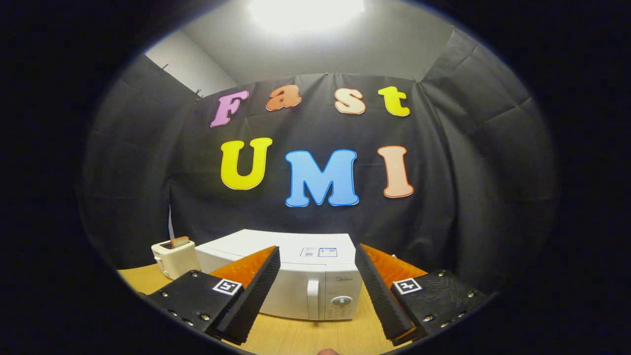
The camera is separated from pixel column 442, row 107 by 59.3 cm.
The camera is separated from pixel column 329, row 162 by 75.3 cm.
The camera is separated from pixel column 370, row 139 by 75.6 cm.
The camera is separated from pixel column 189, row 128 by 82.7 cm.
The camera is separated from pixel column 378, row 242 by 66.0 cm.
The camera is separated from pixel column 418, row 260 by 58.0 cm.
